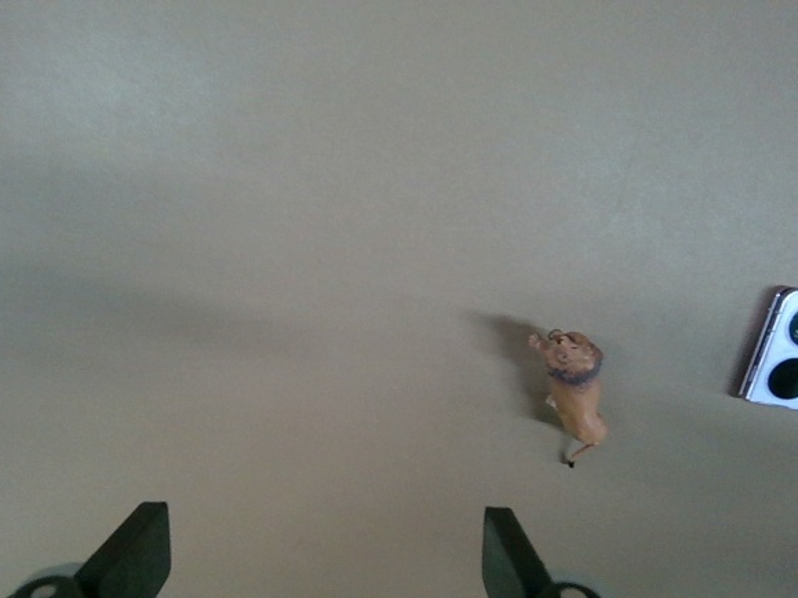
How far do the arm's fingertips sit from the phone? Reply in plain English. The gap from the gripper tips to the phone is around 14.8in.
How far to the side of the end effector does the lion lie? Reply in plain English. The horizontal offset in the image from the tool tip to the lion is 5.5in to the right.
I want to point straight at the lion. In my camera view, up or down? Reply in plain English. In my own camera frame, to point at the lion I have to go up.
